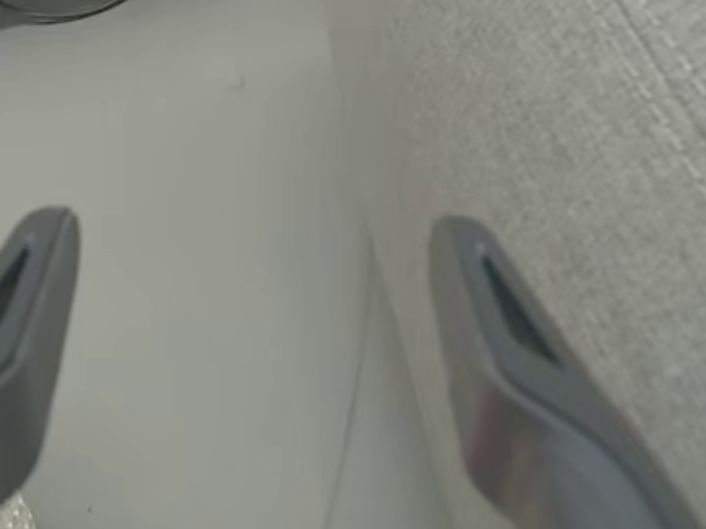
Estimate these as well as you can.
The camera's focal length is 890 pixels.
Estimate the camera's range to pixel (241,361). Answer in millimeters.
It's about 521 mm away.
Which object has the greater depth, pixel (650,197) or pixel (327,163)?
pixel (327,163)
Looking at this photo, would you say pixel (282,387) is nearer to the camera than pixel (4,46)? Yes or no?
yes
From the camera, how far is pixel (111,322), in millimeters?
545 mm or so.
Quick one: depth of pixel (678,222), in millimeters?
It's 157 mm away.
